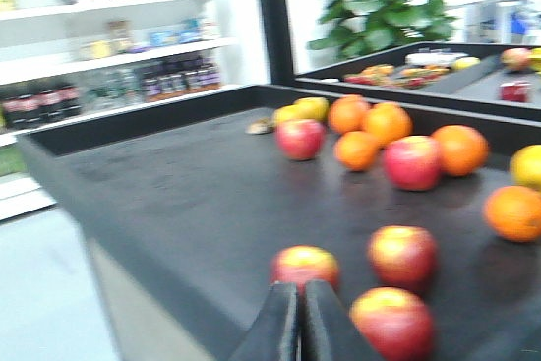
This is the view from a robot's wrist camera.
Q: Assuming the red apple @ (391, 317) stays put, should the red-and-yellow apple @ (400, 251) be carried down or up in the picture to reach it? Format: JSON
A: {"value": "down"}
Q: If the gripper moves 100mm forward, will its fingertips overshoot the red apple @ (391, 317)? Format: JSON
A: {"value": false}
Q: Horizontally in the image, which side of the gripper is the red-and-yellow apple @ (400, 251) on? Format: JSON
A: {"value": "right"}
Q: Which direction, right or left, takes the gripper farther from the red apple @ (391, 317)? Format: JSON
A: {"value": "left"}
